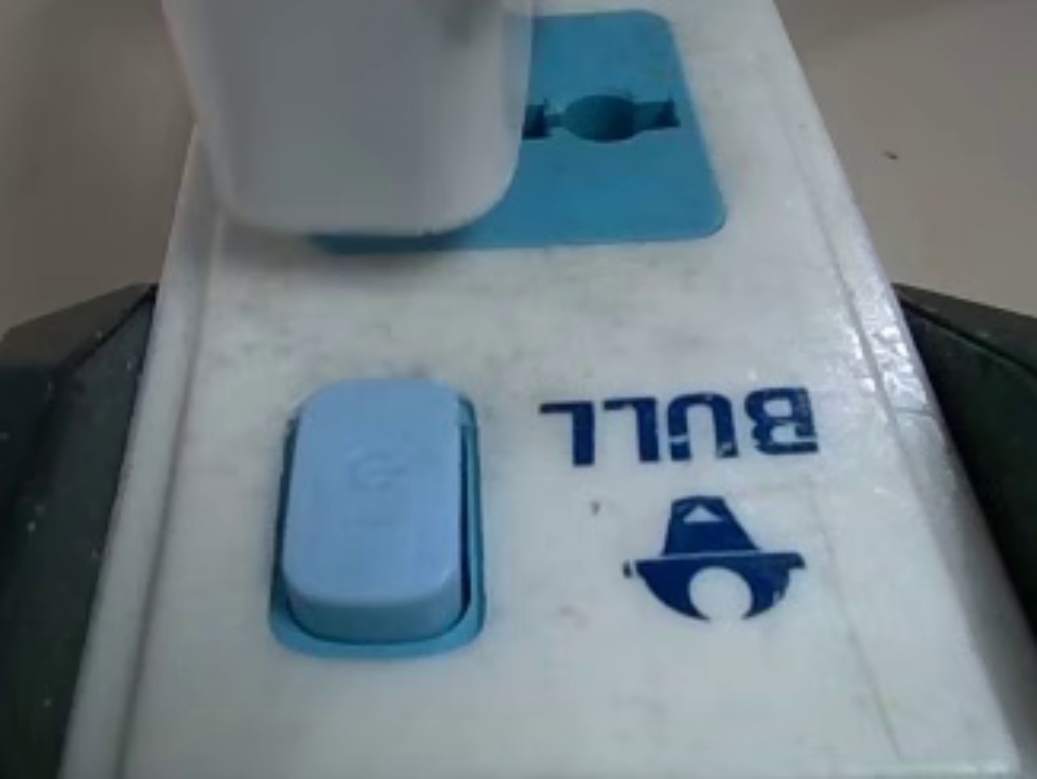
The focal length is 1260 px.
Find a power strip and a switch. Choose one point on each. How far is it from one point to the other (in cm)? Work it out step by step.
Power strip: pixel (742, 732), depth ≈ 6.8 cm
Switch: pixel (373, 535), depth ≈ 7.4 cm
Gap across the image ≈ 2.2 cm
Depth gap = 7.4 − 6.8 = 0.6 cm
Straight-line distance = √(gap across the image² + depth gap²) = √(2.2² + 0.6²) = 2.3 cm
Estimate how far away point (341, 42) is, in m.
0.073
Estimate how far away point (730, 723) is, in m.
0.069
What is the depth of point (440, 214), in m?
0.089
